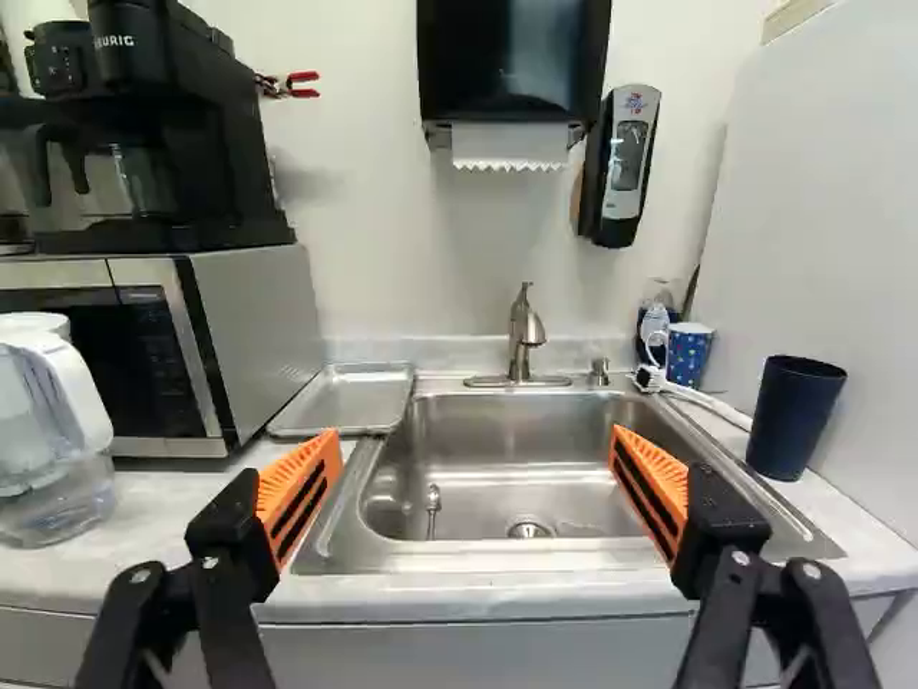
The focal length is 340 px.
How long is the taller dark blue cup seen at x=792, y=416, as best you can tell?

about 18.2 cm

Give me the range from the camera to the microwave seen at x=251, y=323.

about 55.8 cm

